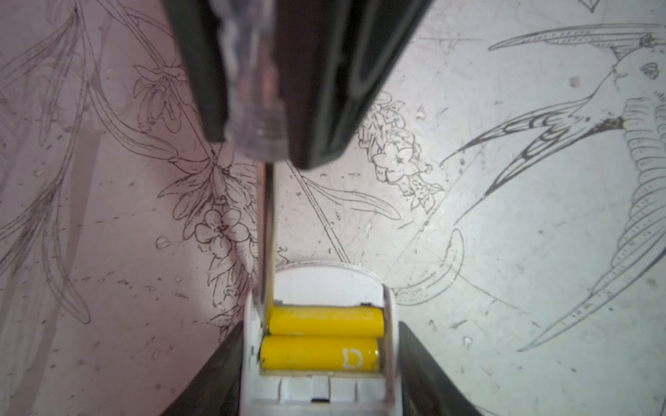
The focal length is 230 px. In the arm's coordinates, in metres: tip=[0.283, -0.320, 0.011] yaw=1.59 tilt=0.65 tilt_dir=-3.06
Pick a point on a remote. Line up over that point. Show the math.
Remote: pixel (316, 391)
Spot straight below the gripper: (318, 338)
Gap right in the picture ≈ 0.000 m
Gap up in the picture ≈ -0.011 m
Picture right, in the arm's axes = (cos(yaw), sin(yaw)) = (cos(1.59), sin(1.59)) = (-0.019, 1.000)
Picture up, in the arm's axes = (-sin(yaw), cos(yaw)) = (-1.000, -0.019)
Move = gap right × picture right + gap up × picture up = 0.000 × (-0.019, 1.000) + (-0.011) × (-1.000, -0.019) = (0.011, 0.000) m
Target = tip + move = (0.283, -0.320) + (0.011, 0.000) = (0.294, -0.320) m
Length of the move = √(0.011² + 0.000²) = 0.011 m
Lined up already (within 0.02 m)? 0.011 < 0.02, so yes
